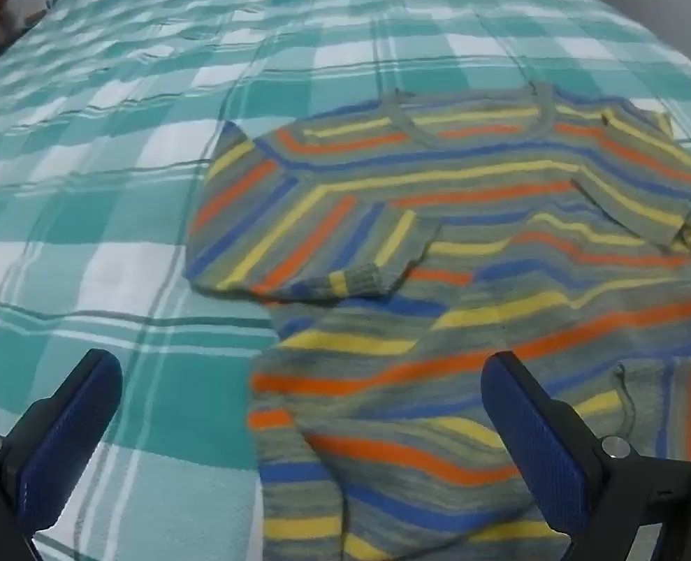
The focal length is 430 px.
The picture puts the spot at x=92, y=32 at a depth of 87.2 cm.
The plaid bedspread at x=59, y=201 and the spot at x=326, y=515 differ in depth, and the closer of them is the spot at x=326, y=515.
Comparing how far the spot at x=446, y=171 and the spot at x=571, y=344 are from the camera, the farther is the spot at x=446, y=171.
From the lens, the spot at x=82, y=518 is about 18.7 cm away.
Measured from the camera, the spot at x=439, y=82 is 42.0 cm away.
